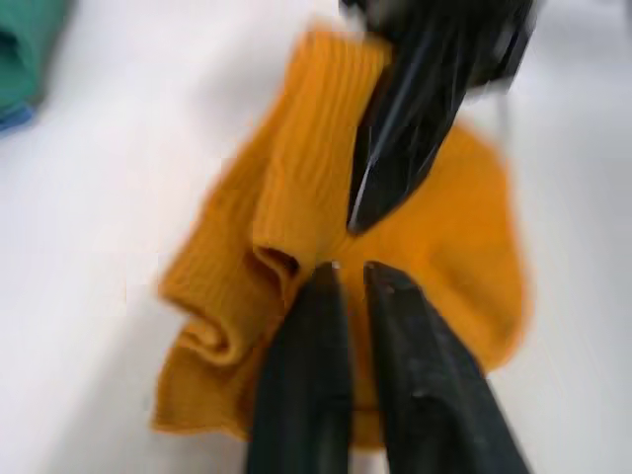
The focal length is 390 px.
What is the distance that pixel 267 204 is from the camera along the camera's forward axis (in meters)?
0.082

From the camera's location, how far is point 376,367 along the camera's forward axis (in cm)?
6.9

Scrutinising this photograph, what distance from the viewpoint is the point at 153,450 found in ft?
0.324

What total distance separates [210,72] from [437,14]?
0.451ft

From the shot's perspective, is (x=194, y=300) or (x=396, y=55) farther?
(x=396, y=55)

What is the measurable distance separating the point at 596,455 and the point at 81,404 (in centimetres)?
15.3

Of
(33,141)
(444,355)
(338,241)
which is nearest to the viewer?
(444,355)

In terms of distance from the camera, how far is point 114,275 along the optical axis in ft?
0.439

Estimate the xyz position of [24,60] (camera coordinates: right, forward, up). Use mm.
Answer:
(-131, 173, 78)

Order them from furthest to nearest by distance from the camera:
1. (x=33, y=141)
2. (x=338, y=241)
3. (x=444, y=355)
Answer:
1. (x=33, y=141)
2. (x=338, y=241)
3. (x=444, y=355)

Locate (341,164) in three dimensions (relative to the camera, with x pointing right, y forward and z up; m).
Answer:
(0.006, 0.104, 0.019)

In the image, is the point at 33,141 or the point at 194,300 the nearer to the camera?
the point at 194,300

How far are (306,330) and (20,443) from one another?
93 mm

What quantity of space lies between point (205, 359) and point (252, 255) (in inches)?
0.93

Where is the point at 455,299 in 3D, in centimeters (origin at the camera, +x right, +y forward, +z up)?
(4.2, 11.7, -1.9)

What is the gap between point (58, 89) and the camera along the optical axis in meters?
0.187

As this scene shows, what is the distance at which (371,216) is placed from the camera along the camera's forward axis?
0.109 m

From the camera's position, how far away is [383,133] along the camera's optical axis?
10.5 centimetres

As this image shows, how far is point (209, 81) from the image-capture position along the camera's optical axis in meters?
0.204

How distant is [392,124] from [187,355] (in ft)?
0.252

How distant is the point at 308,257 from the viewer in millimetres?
83

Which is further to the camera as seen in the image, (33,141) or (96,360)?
(33,141)
